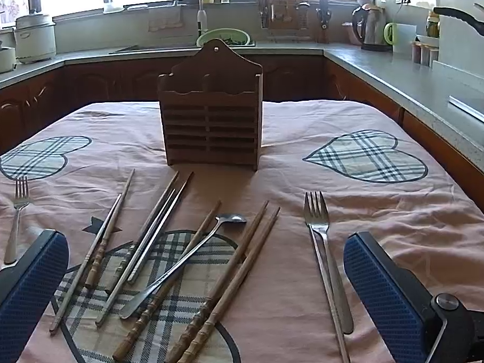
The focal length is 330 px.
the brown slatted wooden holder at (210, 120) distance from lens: 44.6 cm
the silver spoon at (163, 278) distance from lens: 25.9 cm
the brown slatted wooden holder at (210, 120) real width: 14.1 cm
